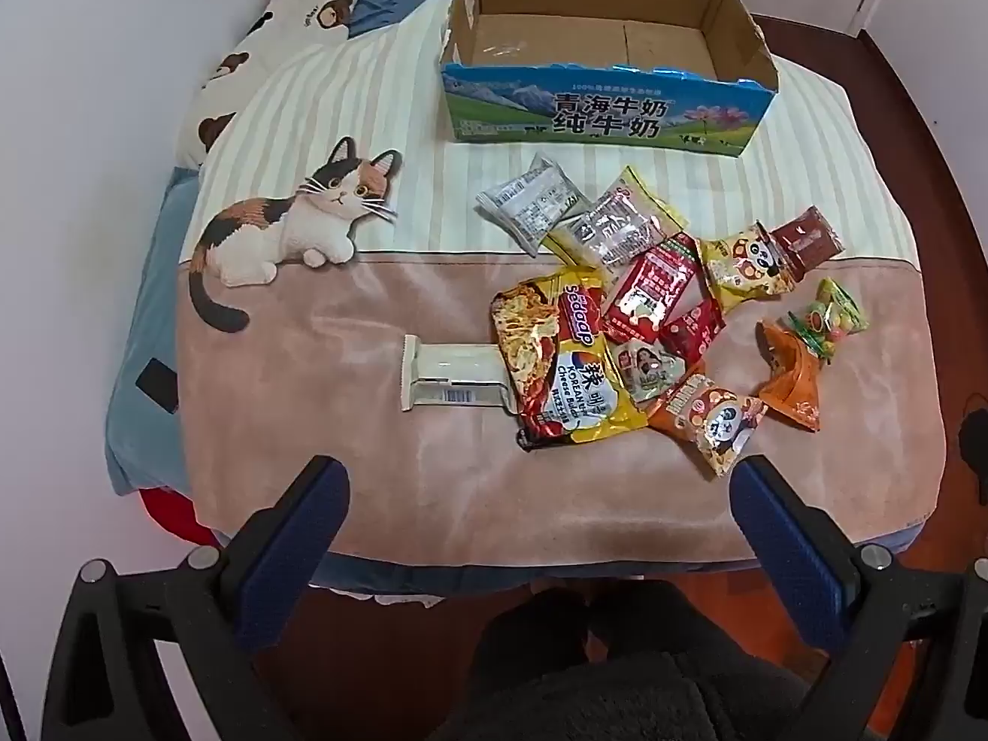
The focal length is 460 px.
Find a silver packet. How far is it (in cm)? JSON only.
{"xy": [530, 203], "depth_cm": 43.9}
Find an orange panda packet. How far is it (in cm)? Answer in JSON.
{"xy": [711, 417], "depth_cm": 37.9}
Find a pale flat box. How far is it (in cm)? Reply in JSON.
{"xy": [449, 378], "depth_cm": 42.1}
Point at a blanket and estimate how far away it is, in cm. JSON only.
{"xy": [355, 353], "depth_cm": 42.5}
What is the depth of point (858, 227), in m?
0.469
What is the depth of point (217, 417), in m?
0.398
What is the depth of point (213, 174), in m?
0.448
